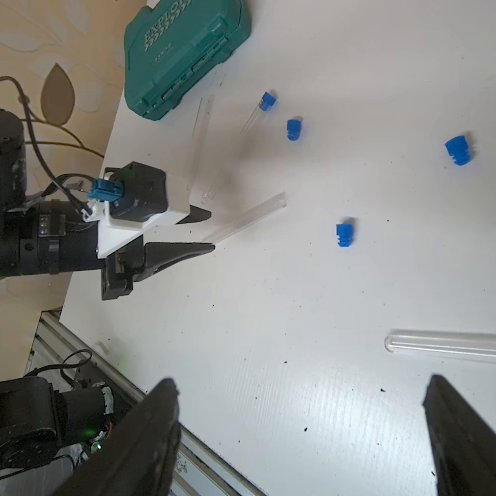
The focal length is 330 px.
1. What's the distance between the gripper's fingertips and the small blue plastic stopper seen at 343,229?
[a] 9.2 inches [b] 19.3 inches
a
